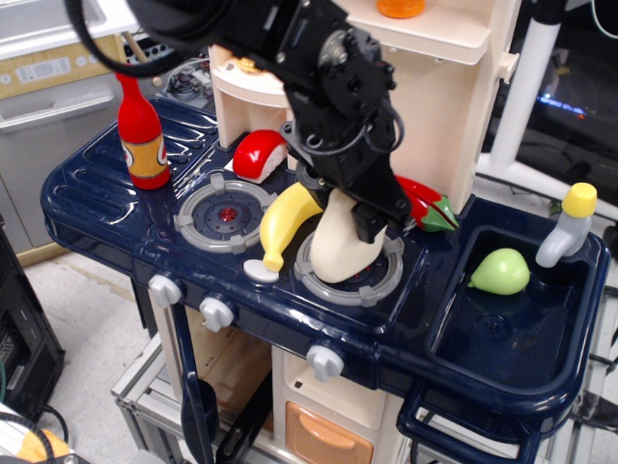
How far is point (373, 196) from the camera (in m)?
0.337
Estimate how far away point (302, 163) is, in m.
0.374
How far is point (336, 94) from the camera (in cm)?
25.9
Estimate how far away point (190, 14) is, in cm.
17.8
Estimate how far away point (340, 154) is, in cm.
30.5
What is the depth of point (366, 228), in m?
0.365
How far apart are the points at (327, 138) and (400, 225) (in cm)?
7.7
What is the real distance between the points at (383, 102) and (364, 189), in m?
0.052
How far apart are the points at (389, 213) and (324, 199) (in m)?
0.063
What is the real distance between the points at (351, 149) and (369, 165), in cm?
4.2
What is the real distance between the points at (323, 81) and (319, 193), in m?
0.146
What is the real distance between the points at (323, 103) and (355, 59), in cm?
2.7
